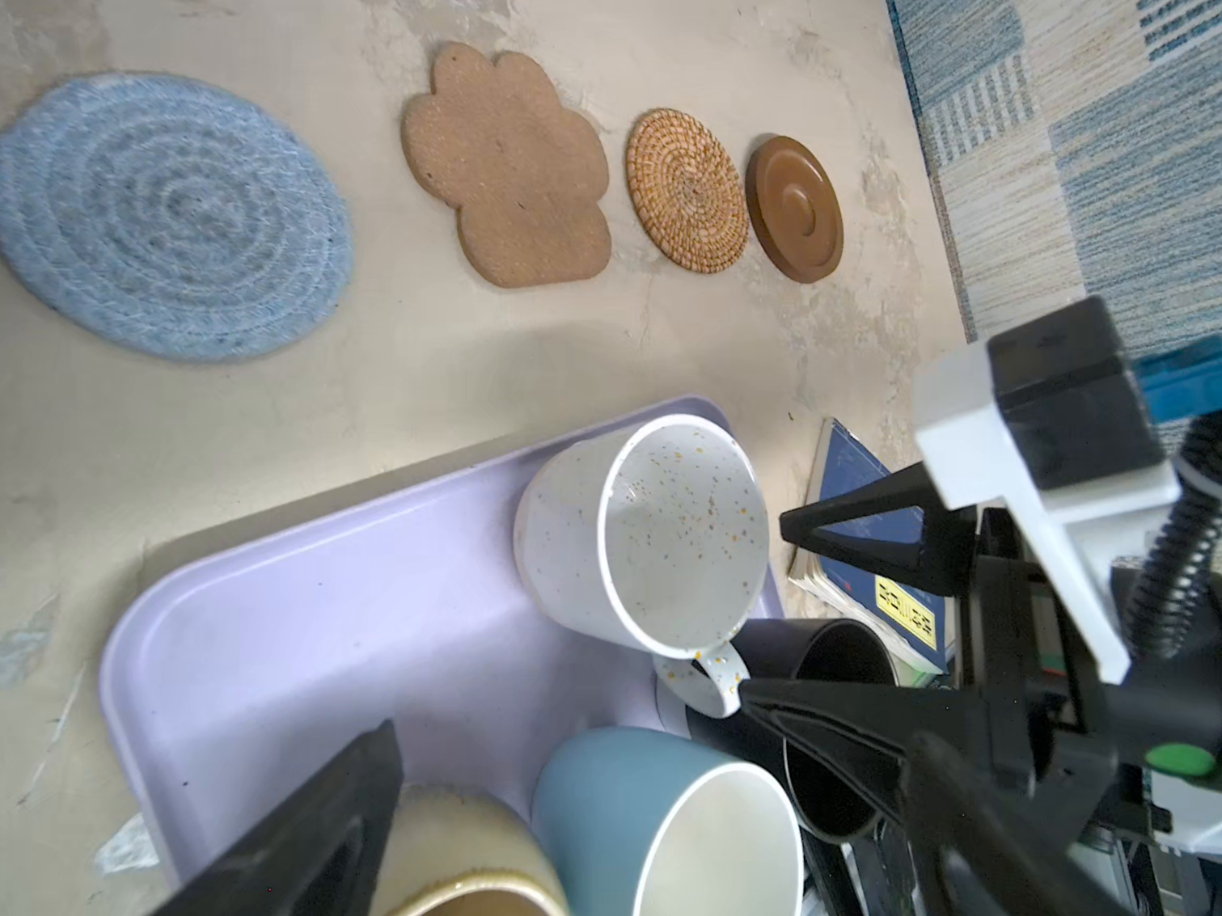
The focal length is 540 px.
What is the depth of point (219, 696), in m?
0.198
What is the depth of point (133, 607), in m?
0.182
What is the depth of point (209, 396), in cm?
21.0
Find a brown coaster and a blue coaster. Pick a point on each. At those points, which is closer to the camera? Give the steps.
Brown coaster: at (504, 153), depth ≈ 29.1 cm
Blue coaster: at (164, 213), depth ≈ 20.4 cm
Compare the depths: 20.4 < 29.1
Closer to the camera: blue coaster
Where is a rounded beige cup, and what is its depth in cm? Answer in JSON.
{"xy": [466, 863], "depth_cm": 16.2}
